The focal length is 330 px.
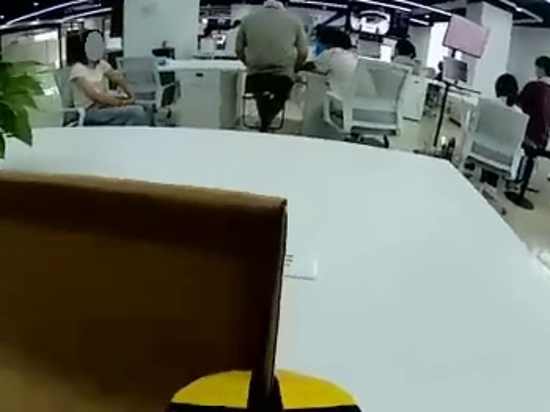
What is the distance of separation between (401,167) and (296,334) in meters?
0.631

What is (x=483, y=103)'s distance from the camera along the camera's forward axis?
2277 millimetres

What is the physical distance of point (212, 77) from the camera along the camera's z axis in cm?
301.2

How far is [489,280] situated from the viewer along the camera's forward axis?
0.430 m

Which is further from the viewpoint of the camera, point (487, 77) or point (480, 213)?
point (487, 77)

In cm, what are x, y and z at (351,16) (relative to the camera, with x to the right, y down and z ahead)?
(79.4, -190.0, 287.8)

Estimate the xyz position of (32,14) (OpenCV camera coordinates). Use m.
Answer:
(-4.822, -4.051, 4.556)

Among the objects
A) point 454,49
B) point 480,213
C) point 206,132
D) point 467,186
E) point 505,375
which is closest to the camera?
point 505,375

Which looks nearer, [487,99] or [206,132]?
[206,132]

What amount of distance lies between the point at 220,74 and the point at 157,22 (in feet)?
9.301

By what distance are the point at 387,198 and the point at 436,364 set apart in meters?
0.394

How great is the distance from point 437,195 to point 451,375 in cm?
48.9

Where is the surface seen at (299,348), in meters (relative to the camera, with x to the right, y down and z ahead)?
(0.027, 0.143, 0.314)

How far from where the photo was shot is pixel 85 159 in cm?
71.5

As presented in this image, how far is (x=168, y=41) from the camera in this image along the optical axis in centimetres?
484.6

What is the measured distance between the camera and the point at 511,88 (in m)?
2.230

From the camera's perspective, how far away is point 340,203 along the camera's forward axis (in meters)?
0.605

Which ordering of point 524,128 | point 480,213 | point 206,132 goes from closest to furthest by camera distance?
point 480,213, point 206,132, point 524,128

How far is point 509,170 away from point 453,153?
1.043m

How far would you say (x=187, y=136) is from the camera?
909 mm

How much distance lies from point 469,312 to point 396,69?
7.355 feet

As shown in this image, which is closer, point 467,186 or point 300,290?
point 300,290

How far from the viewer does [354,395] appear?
0.266 m
